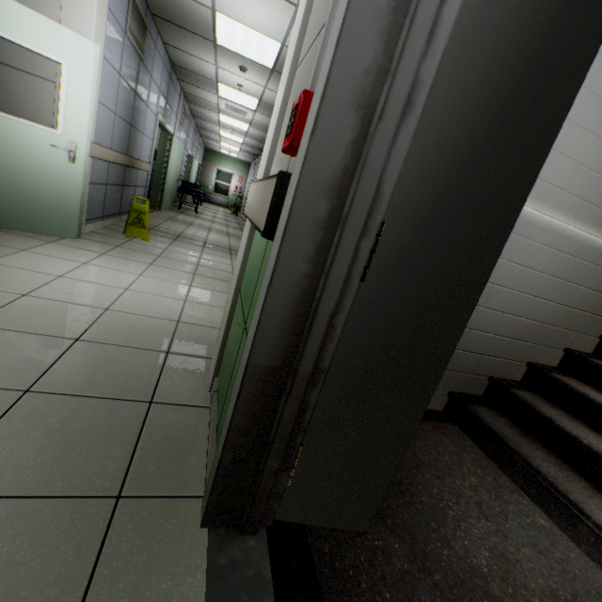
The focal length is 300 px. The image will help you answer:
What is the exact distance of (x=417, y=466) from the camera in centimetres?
161

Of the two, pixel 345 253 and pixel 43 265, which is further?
pixel 43 265

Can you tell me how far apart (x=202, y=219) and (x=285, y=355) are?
10002 millimetres

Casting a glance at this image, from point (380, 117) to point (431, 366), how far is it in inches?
28.3

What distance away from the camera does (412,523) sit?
1263 millimetres

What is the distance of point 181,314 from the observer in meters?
2.52

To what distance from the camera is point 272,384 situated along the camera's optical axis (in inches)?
34.7

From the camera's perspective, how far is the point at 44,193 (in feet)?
10.6

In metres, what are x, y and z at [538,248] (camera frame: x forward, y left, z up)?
(1.99, -1.57, 0.34)

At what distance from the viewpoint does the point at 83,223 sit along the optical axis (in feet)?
12.8

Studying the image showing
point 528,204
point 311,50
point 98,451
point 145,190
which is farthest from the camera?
point 145,190

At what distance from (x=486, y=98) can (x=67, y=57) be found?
4.00 meters

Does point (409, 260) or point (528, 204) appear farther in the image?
point (528, 204)

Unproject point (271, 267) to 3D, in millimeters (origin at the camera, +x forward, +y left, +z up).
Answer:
(786, 77, 87)

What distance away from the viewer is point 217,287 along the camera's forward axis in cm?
353

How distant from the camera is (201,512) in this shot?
1041 mm

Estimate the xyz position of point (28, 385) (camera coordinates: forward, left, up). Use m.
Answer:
(1.35, 1.22, -0.38)

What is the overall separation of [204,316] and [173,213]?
7798 mm

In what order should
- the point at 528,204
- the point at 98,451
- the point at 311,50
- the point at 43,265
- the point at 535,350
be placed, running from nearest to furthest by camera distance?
the point at 311,50 < the point at 98,451 < the point at 528,204 < the point at 535,350 < the point at 43,265

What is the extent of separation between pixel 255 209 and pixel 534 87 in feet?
2.90

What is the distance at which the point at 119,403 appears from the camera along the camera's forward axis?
141 centimetres

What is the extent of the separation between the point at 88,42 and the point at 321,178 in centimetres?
388
